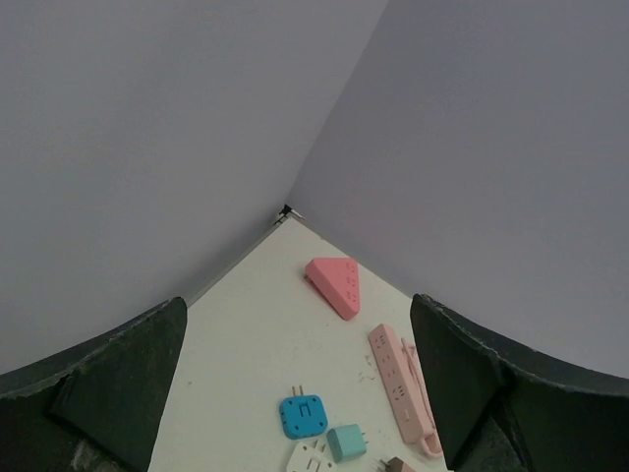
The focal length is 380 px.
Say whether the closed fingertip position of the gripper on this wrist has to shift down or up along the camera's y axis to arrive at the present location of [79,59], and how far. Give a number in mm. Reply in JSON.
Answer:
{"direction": "up", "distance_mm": 136}

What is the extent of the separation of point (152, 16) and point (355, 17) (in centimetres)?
41.4

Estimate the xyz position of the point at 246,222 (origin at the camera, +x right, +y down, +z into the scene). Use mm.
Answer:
(-144, -32, 741)

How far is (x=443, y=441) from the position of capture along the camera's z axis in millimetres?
114

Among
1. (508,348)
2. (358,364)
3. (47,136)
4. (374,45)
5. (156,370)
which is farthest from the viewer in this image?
(374,45)

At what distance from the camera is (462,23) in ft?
2.124

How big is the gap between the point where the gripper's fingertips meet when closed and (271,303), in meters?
0.552

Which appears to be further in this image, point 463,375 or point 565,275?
point 565,275

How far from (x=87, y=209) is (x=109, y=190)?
0.024m

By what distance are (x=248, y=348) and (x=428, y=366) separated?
513 millimetres

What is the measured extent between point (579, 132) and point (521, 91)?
4.75 inches

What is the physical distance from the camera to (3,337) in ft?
1.053

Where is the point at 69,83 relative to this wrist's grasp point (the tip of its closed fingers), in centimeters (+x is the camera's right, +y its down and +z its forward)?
(-15.0, -12.3, 9.0)

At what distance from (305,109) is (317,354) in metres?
0.418

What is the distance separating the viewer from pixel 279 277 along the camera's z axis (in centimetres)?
74.1

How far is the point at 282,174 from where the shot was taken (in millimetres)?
772

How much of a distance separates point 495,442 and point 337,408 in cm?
55.5

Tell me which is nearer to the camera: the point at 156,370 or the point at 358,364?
the point at 156,370

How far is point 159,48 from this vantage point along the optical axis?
286 millimetres

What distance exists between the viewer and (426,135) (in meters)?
0.752

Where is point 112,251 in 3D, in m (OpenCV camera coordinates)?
(-0.214, 0.012, 0.390)

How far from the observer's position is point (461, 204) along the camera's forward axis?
30.81 inches

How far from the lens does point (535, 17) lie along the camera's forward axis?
0.607m

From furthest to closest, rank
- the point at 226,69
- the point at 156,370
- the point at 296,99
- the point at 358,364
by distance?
the point at 358,364
the point at 296,99
the point at 226,69
the point at 156,370

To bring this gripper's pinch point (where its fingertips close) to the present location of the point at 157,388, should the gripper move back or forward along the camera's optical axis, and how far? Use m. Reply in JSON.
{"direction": "back", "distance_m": 0.029}

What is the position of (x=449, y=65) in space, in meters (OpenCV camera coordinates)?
(0.231, -0.312, 0.683)
